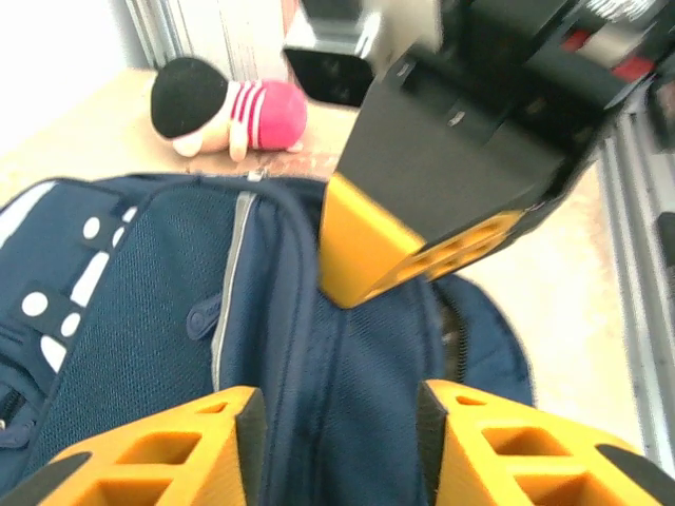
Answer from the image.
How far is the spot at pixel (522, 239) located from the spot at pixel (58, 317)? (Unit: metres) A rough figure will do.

0.38 metres or so.

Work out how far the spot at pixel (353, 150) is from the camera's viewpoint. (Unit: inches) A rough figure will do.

5 inches or so.

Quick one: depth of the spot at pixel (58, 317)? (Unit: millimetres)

Roughly 254 millimetres.

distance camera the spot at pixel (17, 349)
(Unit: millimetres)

About 252 millimetres.

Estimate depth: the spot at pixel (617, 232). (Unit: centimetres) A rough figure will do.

40 centimetres from the camera.

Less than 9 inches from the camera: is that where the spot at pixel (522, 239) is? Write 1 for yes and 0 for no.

0

